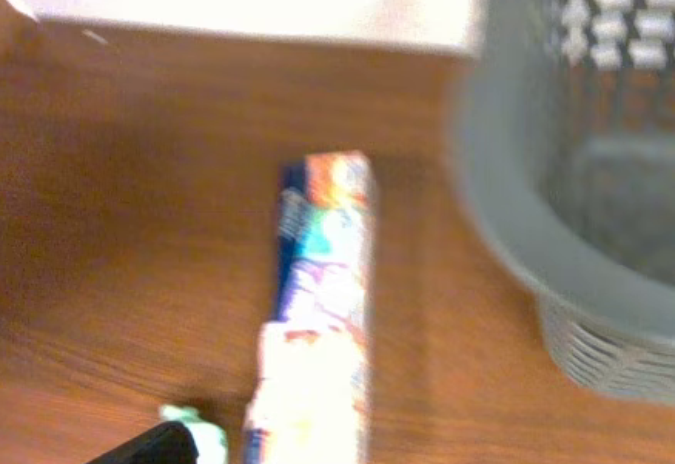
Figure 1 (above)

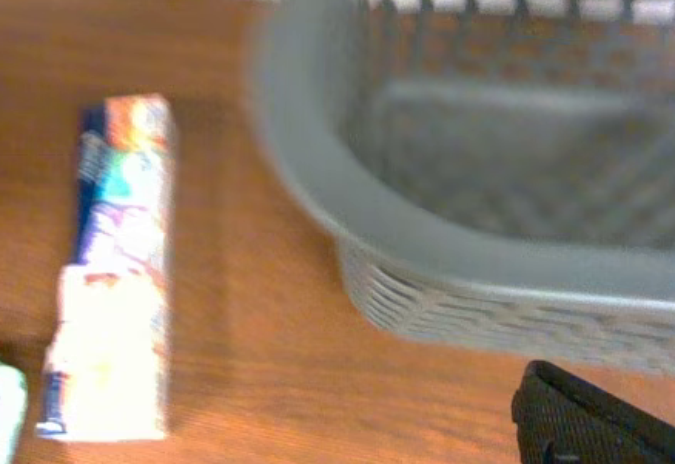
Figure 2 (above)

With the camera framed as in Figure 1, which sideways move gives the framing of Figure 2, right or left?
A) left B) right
B
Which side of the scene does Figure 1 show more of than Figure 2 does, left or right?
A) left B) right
A
